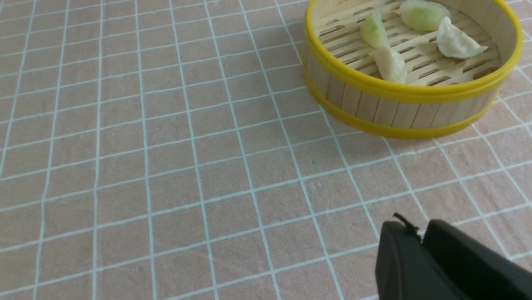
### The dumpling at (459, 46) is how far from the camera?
39.8 centimetres

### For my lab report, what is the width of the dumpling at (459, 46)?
3.0 centimetres

